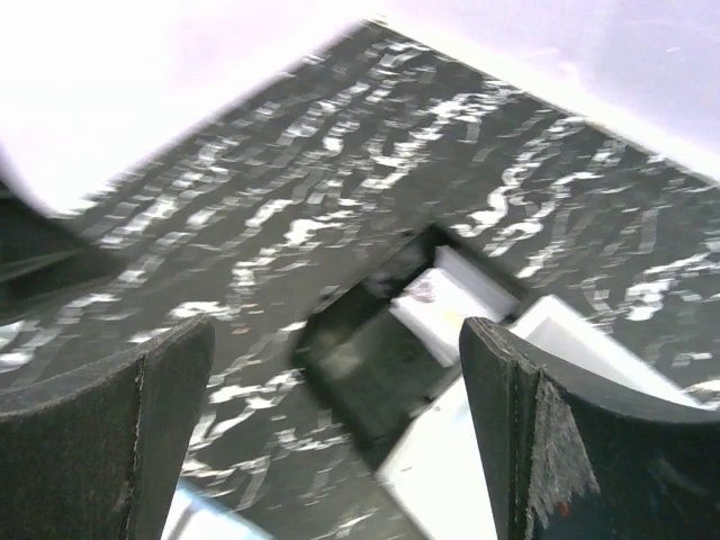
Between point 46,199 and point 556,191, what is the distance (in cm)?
62.4

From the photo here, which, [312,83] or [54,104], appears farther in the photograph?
[312,83]

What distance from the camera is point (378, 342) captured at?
0.41 m

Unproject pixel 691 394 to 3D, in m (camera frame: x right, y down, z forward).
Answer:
(0.271, 0.098, 0.358)

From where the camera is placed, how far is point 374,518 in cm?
34.0

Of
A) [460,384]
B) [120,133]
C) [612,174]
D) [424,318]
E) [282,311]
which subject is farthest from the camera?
[120,133]

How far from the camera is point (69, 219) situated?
55.9 cm

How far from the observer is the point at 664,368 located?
37.1cm

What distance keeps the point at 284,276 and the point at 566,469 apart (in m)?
0.41

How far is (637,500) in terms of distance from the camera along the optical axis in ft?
0.21

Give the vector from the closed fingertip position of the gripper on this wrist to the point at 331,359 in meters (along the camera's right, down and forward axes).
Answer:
(-0.019, 0.062, 0.260)

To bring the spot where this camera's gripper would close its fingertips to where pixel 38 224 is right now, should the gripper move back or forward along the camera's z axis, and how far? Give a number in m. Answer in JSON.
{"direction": "forward", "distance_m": 0.075}

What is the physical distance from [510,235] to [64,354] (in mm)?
479

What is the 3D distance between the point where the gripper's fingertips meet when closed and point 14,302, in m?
0.18

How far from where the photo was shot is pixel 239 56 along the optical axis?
0.63m

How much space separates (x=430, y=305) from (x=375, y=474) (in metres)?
0.15

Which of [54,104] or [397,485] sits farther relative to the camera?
[54,104]

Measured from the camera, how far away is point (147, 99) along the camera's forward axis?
58.0 cm

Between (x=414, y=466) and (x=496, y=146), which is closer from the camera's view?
(x=414, y=466)

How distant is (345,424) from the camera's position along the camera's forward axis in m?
0.38

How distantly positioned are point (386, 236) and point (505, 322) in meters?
0.17

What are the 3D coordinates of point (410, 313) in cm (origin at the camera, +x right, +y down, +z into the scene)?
(4.5, 3.6, 40.8)

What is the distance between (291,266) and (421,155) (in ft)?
0.69

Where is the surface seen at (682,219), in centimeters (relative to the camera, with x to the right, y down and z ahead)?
(32.9, -5.6, 44.7)

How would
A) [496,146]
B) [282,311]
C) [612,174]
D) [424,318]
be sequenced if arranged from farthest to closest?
[496,146] > [612,174] > [282,311] > [424,318]

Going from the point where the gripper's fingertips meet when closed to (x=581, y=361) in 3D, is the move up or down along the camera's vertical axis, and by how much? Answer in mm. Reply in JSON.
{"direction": "down", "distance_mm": 45}

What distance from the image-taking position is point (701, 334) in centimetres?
38.3
